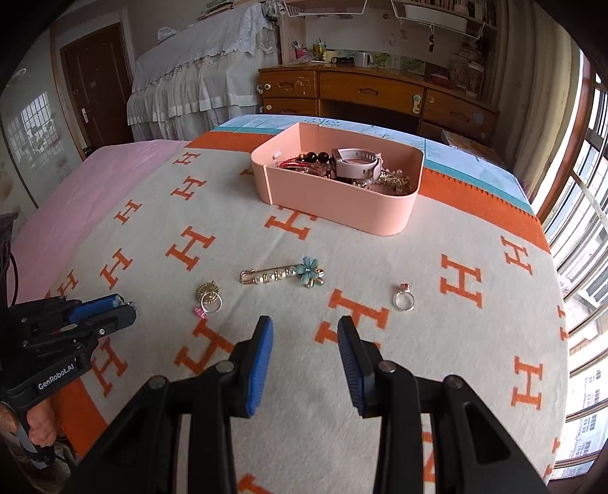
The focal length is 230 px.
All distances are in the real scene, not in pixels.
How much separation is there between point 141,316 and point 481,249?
0.341 m

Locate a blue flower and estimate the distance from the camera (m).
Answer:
(274, 274), 0.185 m

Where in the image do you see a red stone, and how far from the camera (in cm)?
[404, 300], 16.8 cm

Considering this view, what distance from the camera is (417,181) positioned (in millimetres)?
199

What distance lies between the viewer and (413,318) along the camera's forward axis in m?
0.158

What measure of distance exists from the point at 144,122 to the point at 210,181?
6.649 ft

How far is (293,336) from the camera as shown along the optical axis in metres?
0.157

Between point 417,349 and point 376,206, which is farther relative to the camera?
point 376,206

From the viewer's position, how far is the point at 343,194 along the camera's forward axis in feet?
0.636

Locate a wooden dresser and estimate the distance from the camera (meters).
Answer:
[372, 91], 0.796 meters

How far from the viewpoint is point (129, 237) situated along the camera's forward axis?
23.5 centimetres

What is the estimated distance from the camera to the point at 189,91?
3.422 ft

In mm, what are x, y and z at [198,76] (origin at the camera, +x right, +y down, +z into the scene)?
(-645, -1121, 954)

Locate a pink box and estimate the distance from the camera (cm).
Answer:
[334,205], 20.8 cm

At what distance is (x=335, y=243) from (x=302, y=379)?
0.393 ft

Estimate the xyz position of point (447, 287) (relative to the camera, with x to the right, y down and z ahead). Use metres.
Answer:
(0.122, 0.022, 0.172)

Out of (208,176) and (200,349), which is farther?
(208,176)

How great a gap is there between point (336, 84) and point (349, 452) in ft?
3.937

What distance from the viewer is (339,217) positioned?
8.52 inches

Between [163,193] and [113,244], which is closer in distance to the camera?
[113,244]

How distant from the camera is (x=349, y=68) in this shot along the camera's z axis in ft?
2.542
